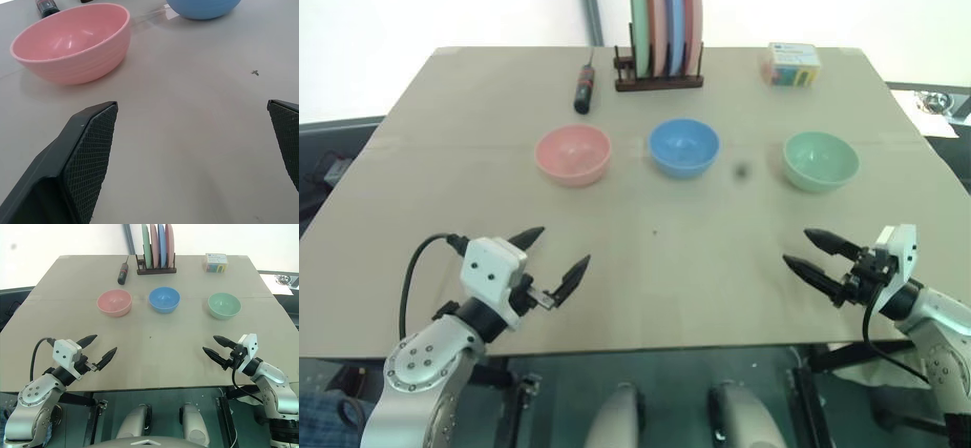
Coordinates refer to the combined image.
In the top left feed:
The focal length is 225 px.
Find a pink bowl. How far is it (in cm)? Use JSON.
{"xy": [71, 43], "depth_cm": 33.2}
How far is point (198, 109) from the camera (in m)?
0.212
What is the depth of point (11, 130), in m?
0.236
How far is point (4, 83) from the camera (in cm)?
31.4
